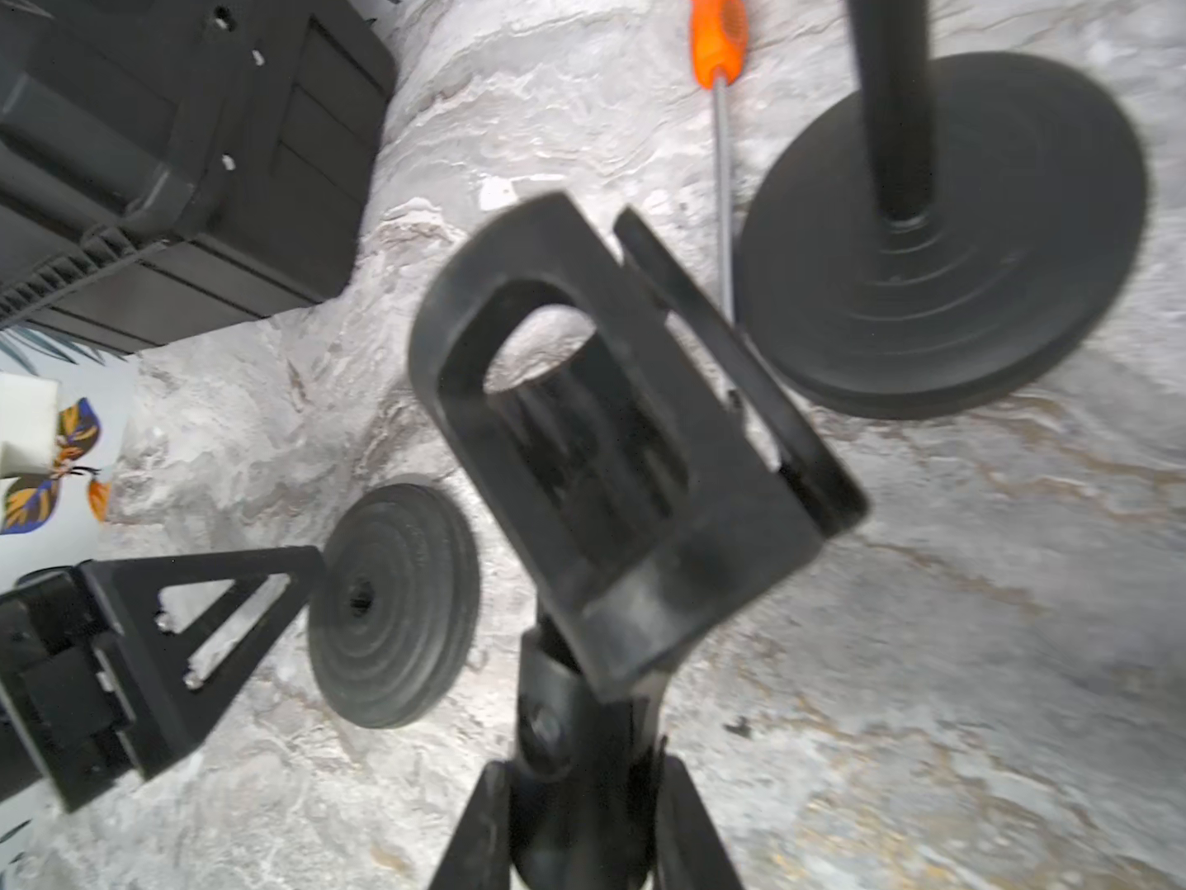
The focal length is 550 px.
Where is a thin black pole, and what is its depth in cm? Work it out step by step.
Position in the image: (890, 30)
Endpoints: (863, 107), (933, 103)
Apparent size = √((933 - 863)² + (107 - 103)²) = 70 px
Physical size ≈ 1.6 cm
Distance = focal length · physical size / apparent size = 550 · 1.6 / 70 = 12.6 cm
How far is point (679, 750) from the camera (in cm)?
19.1
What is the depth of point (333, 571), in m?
0.284
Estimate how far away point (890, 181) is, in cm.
16.1
